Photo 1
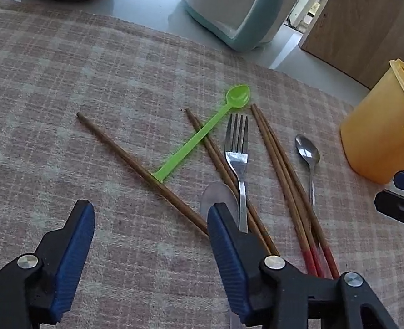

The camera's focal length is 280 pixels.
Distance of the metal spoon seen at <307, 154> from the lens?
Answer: Approximately 31.8 centimetres.
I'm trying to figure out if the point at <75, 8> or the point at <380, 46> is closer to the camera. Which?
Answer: The point at <75, 8>.
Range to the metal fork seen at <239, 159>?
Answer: Approximately 27.4 centimetres.
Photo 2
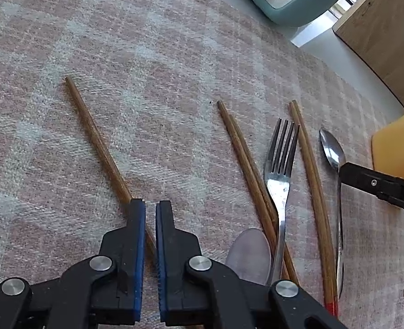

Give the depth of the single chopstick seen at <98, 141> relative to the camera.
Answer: Approximately 13.7 centimetres.
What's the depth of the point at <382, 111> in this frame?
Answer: Approximately 40.2 centimetres.
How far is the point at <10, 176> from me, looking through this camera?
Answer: Approximately 11.0 centimetres.
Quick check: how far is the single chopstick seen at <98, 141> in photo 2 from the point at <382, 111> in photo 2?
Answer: Approximately 45.8 centimetres.
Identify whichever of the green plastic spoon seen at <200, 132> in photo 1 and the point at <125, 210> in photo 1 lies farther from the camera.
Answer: The green plastic spoon seen at <200, 132> in photo 1.
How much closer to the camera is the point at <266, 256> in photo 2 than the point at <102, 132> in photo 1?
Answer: 4.6 centimetres.
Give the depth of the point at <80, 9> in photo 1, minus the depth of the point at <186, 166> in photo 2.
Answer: 13.5 centimetres.
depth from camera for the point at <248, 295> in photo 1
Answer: Approximately 7.6 centimetres.
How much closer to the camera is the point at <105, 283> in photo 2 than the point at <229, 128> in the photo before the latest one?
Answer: 22.0 centimetres.
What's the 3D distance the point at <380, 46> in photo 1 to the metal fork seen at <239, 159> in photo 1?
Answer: Approximately 47.4 centimetres.
